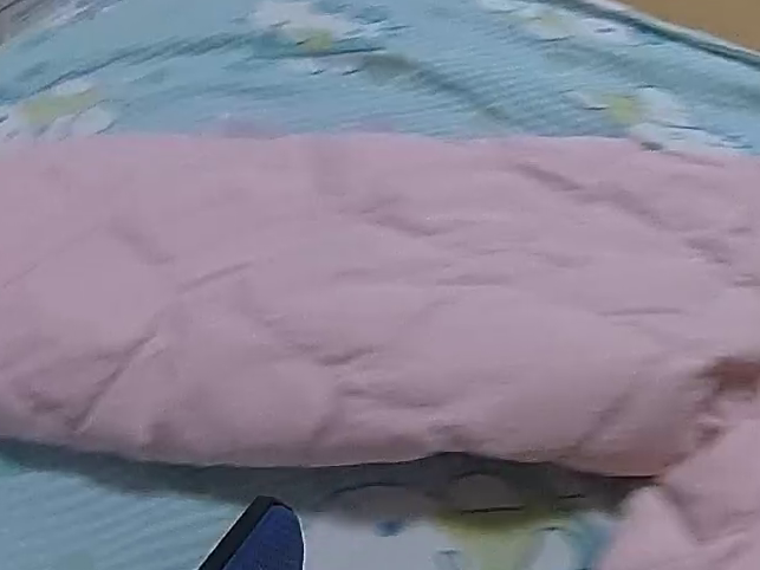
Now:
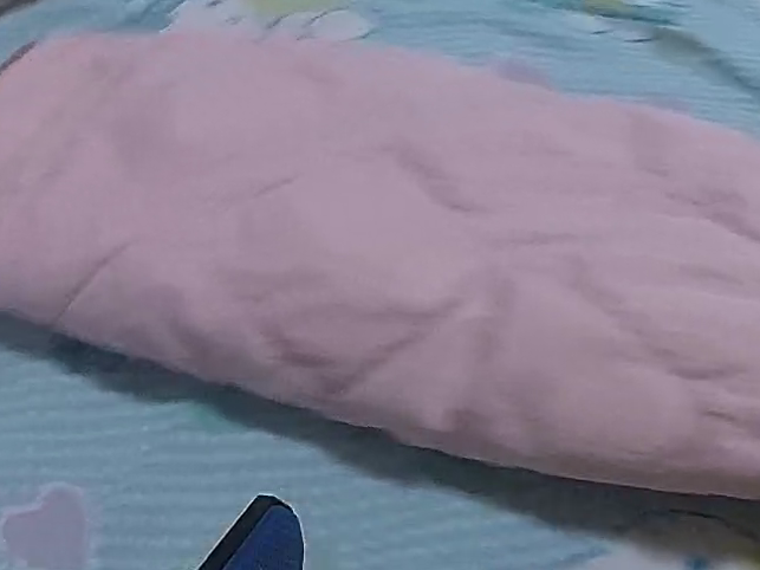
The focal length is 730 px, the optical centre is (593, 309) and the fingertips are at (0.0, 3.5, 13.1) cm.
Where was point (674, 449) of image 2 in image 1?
[318, 428]
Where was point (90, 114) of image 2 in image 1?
out of view
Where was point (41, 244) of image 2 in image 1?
out of view
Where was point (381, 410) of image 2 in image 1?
[107, 436]
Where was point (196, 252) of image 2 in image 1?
out of view
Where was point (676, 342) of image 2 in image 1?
[316, 336]
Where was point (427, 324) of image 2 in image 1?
[125, 361]
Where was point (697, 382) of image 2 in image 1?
[335, 367]
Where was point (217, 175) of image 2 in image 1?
out of view
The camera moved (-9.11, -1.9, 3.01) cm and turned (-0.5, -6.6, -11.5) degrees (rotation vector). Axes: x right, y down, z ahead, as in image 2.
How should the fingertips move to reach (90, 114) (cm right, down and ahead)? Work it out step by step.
Match in image 1: out of view, so can't triangulate
Estimated depth ≈ 23.7 cm
Right of the camera ≈ -20.4 cm
Down from the camera ≈ -7.9 cm
From the fingertips = (right, down, depth) - fingertips = (-20.4, -7.9, 23.7) - (0.0, 3.5, 13.1) = (-20.4, -11.4, 10.6) cm
Would the fingertips close on that exact spot? no
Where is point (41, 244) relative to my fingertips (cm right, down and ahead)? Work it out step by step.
Match in image 1: out of view, so can't triangulate
Estimated depth ≈ 19.2 cm
Right of the camera ≈ -18.4 cm
Down from the camera ≈ -2.2 cm
From the fingertips = (right, down, depth) - fingertips = (-18.4, -2.2, 19.2) - (0.0, 3.5, 13.1) = (-18.4, -5.7, 6.1) cm
Would the fingertips close on that exact spot? no
